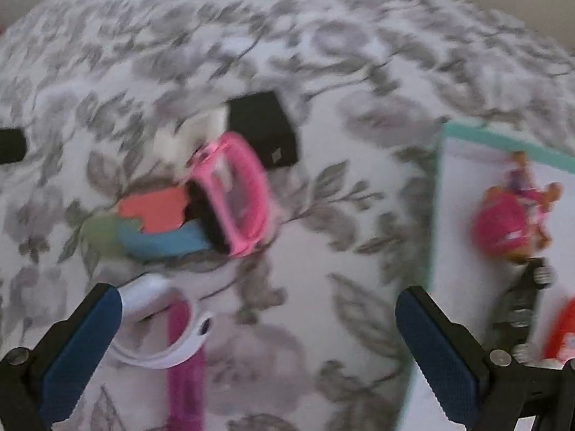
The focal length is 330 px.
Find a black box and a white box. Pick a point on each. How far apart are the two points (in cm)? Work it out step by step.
Black box: at (264, 128), depth ~ 20.3 cm
White box: at (191, 133), depth ~ 21.8 cm
Gap across the image ~ 4.8 cm
Depth gap = 21.8 - 20.3 = 1.5 cm
Total distance = sqrt(gap across the image**2 + depth gap**2) = sqrt(4.8**2 + 1.5**2) = 5.0 cm
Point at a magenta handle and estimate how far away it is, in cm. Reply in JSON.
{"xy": [185, 397], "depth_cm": 14.4}
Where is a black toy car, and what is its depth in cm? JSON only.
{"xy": [519, 305], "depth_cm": 12.0}
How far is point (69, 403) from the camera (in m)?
0.06
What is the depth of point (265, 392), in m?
0.15
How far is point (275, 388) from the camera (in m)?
0.15
